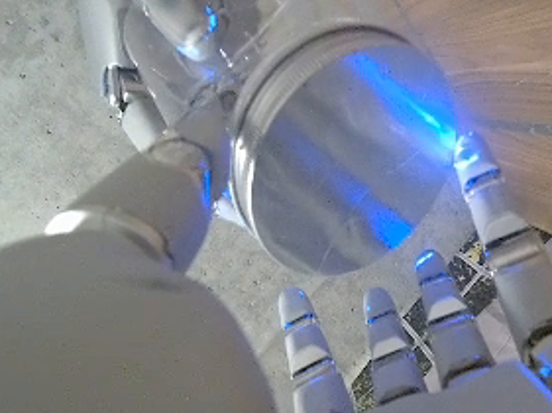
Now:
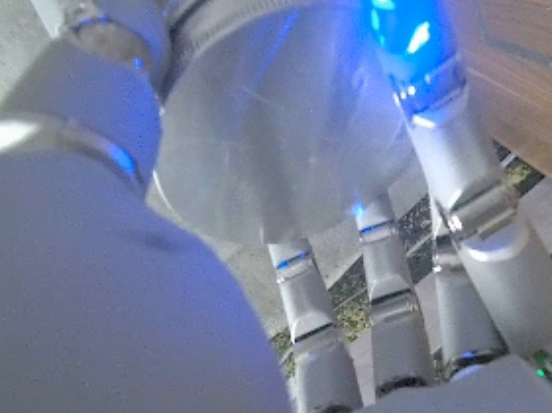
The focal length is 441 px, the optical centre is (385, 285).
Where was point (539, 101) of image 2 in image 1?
[529, 165]
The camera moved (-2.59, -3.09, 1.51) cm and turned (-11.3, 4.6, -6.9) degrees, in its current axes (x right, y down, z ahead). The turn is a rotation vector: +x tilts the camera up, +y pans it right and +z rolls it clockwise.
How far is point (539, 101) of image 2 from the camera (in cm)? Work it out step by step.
In image 1: (529, 165)
Lens distortion: small, but non-square pixels can throw off triangulation
Estimated depth ≈ 62.9 cm
